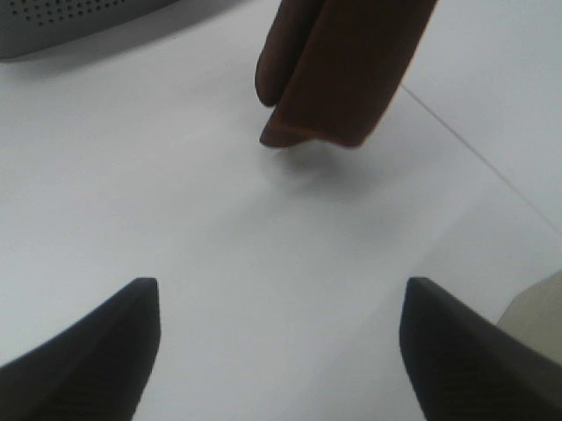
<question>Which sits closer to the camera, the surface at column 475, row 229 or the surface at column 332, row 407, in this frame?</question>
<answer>the surface at column 332, row 407</answer>
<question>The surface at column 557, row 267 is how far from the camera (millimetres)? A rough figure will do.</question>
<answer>479mm</answer>
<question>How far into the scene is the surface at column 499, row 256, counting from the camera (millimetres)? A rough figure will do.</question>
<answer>468mm</answer>
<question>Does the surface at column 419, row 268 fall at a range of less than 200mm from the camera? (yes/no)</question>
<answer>no</answer>
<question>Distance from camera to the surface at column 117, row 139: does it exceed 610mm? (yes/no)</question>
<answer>no</answer>
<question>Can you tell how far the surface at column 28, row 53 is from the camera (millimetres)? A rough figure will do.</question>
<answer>450mm</answer>
